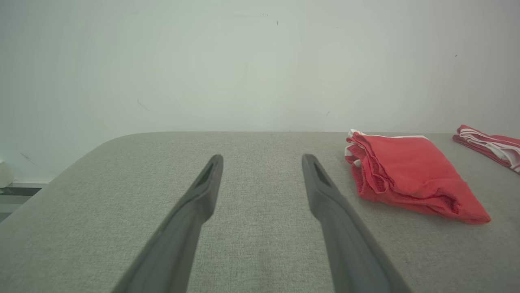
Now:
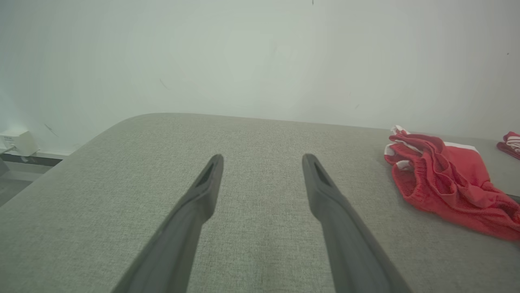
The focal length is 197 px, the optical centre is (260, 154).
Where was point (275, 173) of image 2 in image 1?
[249, 180]
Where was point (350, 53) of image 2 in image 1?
[314, 66]
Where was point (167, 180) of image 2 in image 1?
[148, 195]
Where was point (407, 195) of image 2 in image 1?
[360, 191]
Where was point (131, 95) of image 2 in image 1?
[110, 118]
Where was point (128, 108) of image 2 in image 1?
[107, 131]
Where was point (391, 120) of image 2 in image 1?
[358, 123]
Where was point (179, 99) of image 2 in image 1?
[158, 119]
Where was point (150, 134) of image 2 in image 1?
[130, 154]
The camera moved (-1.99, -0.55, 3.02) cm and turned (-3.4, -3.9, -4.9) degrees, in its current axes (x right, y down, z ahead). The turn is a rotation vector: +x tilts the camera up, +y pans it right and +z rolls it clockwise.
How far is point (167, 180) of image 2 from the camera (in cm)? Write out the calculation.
Same point in image 1: (148, 195)
Lens distortion: small
Without the rotation = (148, 195) rotated by (3.4, 3.9, 4.9) degrees = (164, 173)
Parallax in y = 173 - 180 = -7 px, too small to triangulate
Depth by eye ≈ 25.3 cm
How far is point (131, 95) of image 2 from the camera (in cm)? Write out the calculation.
Same point in image 1: (110, 118)
Lens distortion: small
Without the rotation = (110, 118) rotated by (3.4, 3.9, 4.9) degrees = (132, 96)
Parallax in x = 132 - 131 = 1 px, too small to triangulate
Depth by eye ≈ 60.3 cm
